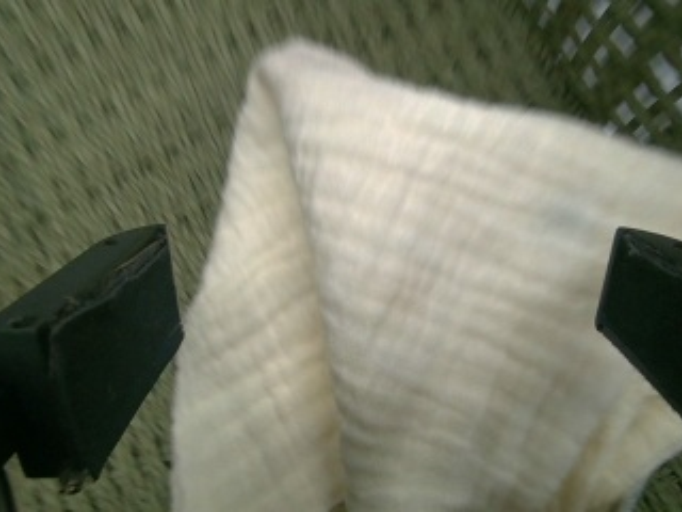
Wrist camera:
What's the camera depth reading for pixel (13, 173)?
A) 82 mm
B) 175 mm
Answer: B
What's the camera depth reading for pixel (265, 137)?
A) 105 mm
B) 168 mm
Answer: B
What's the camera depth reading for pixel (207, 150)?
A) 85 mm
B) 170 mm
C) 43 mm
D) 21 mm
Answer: B
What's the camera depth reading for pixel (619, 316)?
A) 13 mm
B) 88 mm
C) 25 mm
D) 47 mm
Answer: B
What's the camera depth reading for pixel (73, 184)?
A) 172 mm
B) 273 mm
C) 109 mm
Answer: A
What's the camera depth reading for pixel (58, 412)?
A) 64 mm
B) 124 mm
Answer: A
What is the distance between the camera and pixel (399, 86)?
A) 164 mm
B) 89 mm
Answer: A
